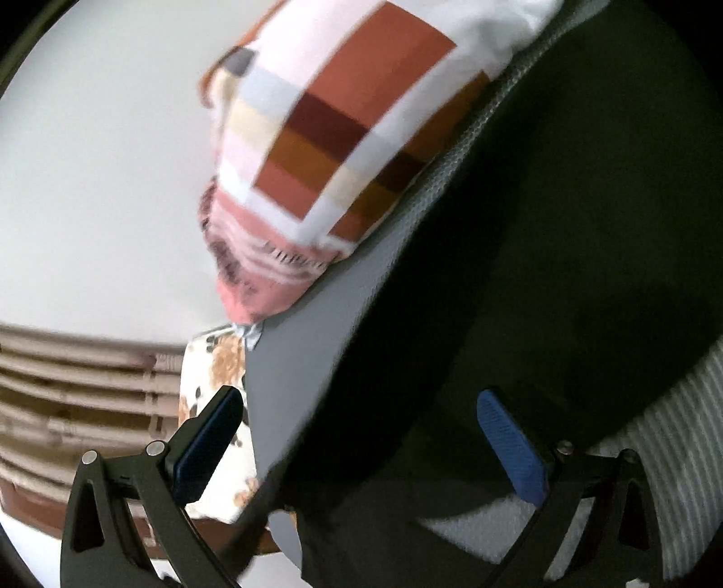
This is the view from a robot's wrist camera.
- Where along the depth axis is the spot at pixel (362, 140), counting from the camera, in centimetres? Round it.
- I'd say 16 cm.
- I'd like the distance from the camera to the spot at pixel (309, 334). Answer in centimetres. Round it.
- The spot at pixel (309, 334) sits about 35 cm away.
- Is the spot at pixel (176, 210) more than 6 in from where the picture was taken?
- Yes
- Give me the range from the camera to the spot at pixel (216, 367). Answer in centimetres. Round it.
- The spot at pixel (216, 367) sits about 72 cm away.
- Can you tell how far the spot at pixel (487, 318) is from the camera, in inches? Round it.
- Around 6 in.
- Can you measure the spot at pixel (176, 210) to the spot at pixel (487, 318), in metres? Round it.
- Just about 0.48 m.
